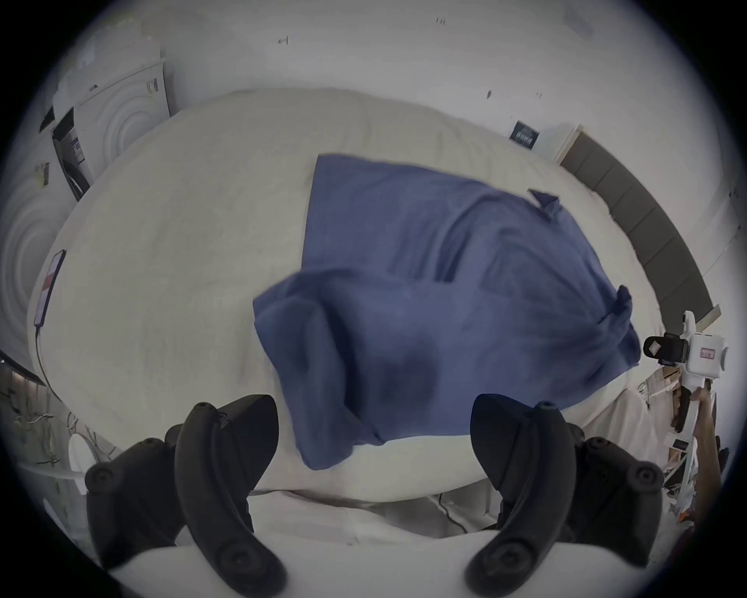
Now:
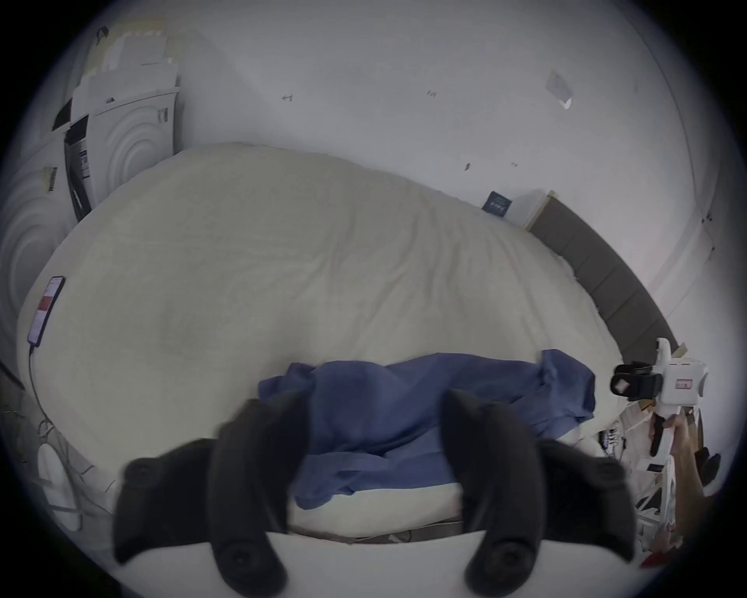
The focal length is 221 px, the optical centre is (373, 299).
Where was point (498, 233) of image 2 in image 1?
[529, 159]
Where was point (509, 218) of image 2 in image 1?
[538, 151]
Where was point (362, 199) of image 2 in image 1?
[378, 117]
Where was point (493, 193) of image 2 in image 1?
[519, 123]
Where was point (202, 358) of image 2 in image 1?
[190, 276]
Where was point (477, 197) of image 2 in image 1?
[503, 126]
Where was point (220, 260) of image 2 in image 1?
[218, 178]
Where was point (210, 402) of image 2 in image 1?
[195, 326]
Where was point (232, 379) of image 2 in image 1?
[223, 293]
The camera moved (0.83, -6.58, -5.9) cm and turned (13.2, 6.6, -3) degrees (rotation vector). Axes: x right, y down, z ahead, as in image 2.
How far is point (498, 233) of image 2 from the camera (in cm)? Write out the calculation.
Same point in image 1: (529, 159)
Lens distortion: too large to triangulate
Depth by eye ≈ 82.1 cm
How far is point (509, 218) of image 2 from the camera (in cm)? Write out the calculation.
Same point in image 1: (538, 151)
Lens distortion: too large to triangulate
Depth by eye ≈ 122.4 cm
